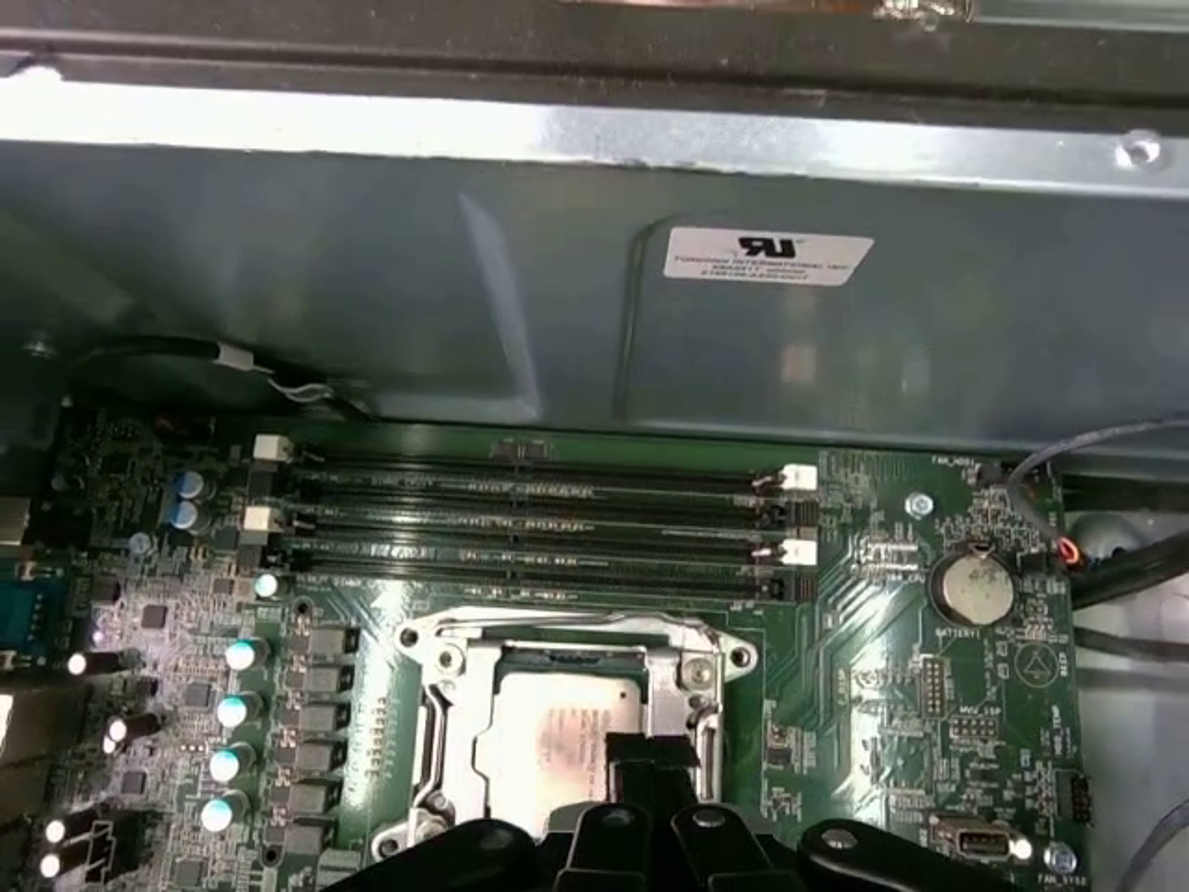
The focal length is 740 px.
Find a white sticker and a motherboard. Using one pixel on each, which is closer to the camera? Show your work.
White sticker: at (719, 255), depth ≈ 11.5 cm
Motherboard: at (348, 640), depth ≈ 20.6 cm
Comparison: 11.5 < 20.6
Closer: white sticker
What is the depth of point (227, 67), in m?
0.077
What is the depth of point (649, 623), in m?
0.208
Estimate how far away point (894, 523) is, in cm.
21.6
